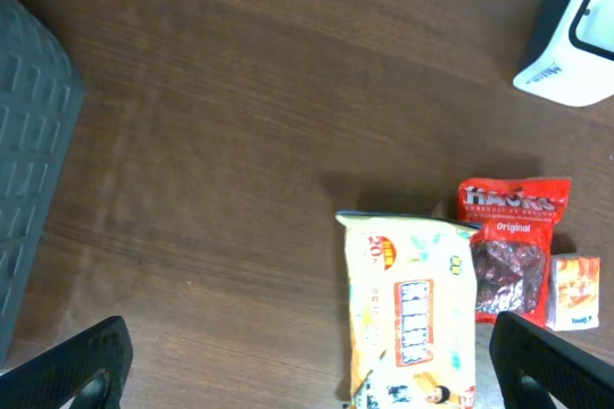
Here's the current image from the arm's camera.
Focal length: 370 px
- The white scanner sideways from the fingers: how far?
- 25.0cm to the right.
- How much distance separates the camera from the dark grid-walled bin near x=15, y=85?
- 23.7cm.
- Is the packet near x=412, y=282 leftwards compared to the claw? Write 1 for yes and 0 for no.
- 0
- Q: lateral offset of the dark grid-walled bin from the end effector's fingertips.
- 19.4cm to the left.
- Which direction along the image's vertical axis must the gripper shift to point at the dark grid-walled bin?
- Up.
